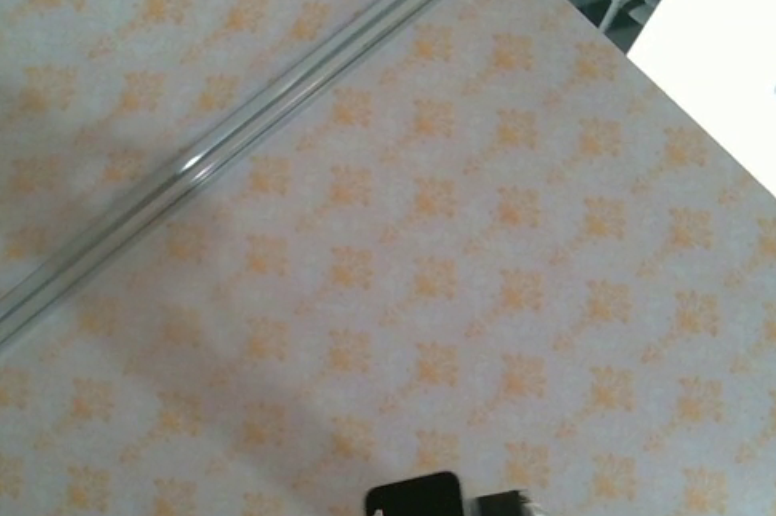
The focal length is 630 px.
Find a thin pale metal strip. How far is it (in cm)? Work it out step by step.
Position in the image: (162, 192)
Edge pixels: (157, 171), (181, 203)
Apparent size = sqrt((181 - 157)^2 + (203 - 171)^2) = 40 px
Actual size ≈ 4.1 cm
Depth = focal length * actual size / apparent size = 630 * 4.1 / 40 = 64.6 cm
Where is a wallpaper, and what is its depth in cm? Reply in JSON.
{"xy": [488, 267], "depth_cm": 69.5}
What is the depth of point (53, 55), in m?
0.468
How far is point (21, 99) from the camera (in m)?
0.481
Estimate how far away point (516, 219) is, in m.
0.701
